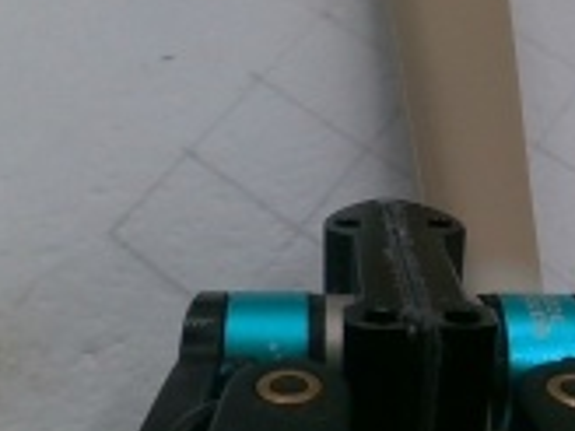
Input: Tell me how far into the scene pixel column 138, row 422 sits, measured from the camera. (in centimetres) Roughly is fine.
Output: Around 11 centimetres
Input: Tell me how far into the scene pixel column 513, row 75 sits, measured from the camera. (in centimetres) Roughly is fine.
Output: Around 12 centimetres
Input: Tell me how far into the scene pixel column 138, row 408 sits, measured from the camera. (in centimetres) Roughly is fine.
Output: Around 11 centimetres
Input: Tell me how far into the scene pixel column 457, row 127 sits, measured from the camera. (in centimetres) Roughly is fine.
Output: Around 11 centimetres
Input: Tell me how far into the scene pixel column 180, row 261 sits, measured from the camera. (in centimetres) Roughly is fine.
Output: Around 12 centimetres
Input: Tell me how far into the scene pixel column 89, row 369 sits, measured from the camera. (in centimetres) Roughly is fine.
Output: Around 12 centimetres
